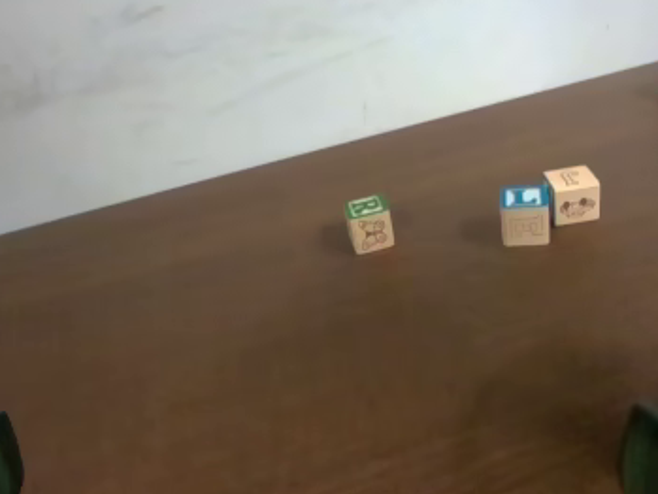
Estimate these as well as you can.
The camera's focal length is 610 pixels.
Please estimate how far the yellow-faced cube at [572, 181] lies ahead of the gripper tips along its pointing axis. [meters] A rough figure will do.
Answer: 0.32 m
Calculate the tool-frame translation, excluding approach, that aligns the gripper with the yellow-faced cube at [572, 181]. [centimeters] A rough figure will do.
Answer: 17 cm right, 9 cm down
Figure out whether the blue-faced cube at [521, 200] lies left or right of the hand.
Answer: Right
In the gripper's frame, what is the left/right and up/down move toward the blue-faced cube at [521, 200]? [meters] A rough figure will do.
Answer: 0.13 m right, 0.10 m down
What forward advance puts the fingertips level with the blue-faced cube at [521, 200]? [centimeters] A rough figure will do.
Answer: 31 cm
